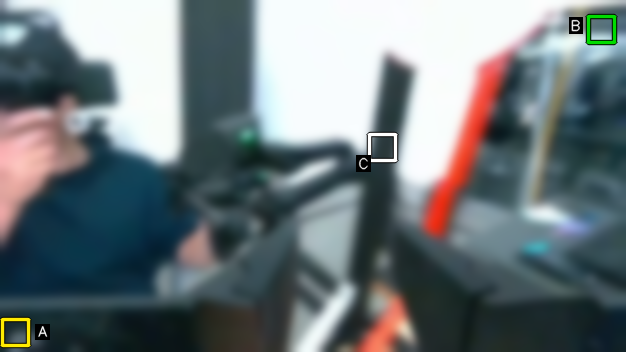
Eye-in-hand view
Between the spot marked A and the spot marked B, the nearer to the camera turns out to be the spot marked A.
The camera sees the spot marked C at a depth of 373 millimeters.
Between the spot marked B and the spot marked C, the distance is 2637 millimeters.
